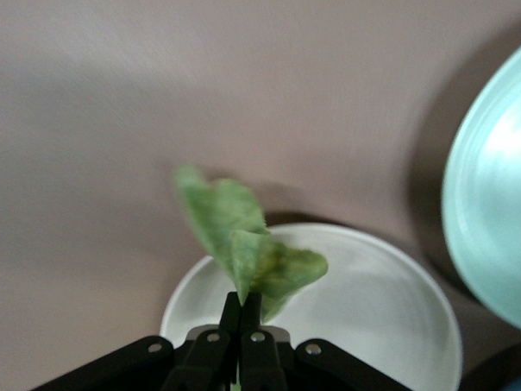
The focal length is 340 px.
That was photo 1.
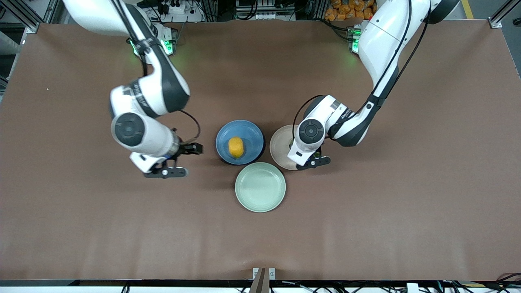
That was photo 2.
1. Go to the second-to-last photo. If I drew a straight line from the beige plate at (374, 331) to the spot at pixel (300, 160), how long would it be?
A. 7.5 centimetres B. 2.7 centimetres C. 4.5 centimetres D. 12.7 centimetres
D
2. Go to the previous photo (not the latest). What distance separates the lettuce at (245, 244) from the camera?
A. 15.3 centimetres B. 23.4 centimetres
A
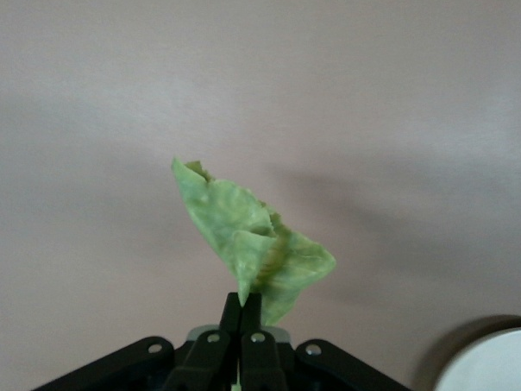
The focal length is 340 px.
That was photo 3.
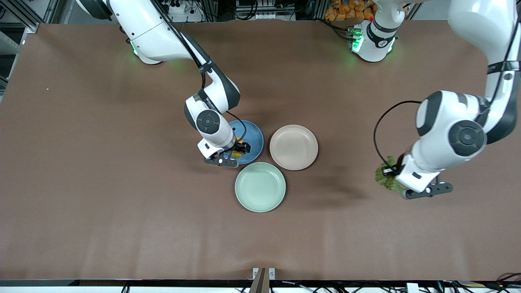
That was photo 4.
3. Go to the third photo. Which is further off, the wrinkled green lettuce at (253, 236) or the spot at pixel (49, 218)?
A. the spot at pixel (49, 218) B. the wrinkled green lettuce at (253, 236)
A
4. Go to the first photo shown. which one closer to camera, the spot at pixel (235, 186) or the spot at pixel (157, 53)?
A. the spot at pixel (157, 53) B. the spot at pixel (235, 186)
B
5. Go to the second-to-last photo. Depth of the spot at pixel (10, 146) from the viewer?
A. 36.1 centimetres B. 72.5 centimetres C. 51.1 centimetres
A
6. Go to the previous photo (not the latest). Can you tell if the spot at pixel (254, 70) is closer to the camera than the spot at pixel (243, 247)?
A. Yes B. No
B
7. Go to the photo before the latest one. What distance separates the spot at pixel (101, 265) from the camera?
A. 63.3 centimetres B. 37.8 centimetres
B
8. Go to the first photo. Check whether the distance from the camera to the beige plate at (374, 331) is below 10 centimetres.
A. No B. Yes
A
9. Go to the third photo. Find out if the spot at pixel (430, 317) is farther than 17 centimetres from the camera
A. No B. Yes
B
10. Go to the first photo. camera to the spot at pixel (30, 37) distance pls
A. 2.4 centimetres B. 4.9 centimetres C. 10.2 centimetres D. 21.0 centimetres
D
